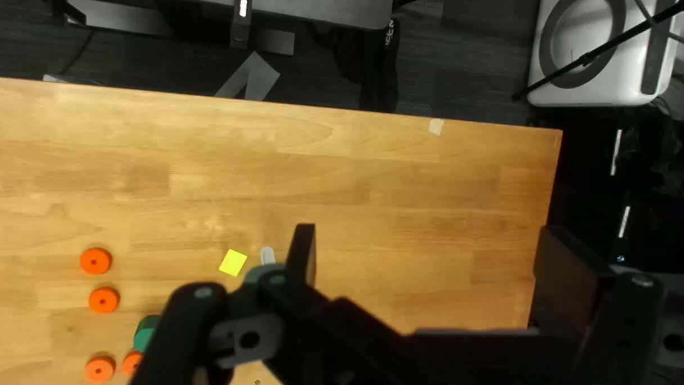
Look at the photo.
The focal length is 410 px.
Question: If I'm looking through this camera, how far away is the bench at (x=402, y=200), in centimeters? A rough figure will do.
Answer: Roughly 68 centimeters.

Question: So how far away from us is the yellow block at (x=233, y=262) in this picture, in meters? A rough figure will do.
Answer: The depth is 0.60 meters.

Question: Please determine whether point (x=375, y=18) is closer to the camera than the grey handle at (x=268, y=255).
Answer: No.

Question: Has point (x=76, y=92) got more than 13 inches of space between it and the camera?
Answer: Yes.

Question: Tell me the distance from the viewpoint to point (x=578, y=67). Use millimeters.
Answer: Its depth is about 1328 millimeters.

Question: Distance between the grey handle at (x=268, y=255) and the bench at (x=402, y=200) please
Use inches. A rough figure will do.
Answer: 9 inches or so.

